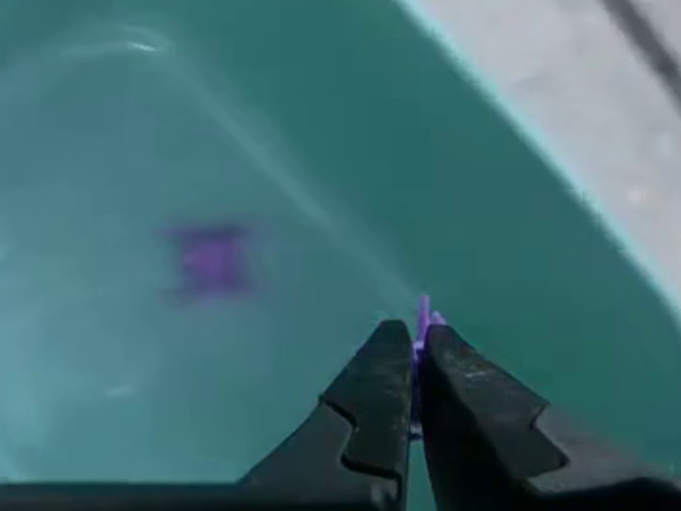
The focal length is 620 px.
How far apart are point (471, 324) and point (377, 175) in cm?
5.1

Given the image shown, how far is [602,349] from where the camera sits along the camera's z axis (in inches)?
5.42

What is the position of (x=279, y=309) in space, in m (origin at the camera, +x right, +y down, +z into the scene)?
(-0.018, 0.016, 0.181)

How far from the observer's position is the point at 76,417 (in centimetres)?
16.4

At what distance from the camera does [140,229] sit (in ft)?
0.582

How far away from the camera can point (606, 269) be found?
128 mm

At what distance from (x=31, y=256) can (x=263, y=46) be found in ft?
0.280

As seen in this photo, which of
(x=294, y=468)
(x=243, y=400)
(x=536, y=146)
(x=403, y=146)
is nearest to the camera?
(x=294, y=468)

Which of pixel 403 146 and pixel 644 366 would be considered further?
pixel 403 146

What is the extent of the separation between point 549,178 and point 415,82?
1.43 inches

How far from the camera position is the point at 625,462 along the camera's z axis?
0.061 meters

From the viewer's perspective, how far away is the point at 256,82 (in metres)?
0.178

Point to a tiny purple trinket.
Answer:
(426, 318)

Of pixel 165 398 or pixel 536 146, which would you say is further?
pixel 165 398

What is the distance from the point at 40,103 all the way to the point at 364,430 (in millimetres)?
156

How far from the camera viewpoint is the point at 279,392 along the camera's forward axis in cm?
17.6

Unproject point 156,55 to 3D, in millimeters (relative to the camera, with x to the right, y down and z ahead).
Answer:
(-56, -61, 188)

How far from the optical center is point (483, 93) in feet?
0.409
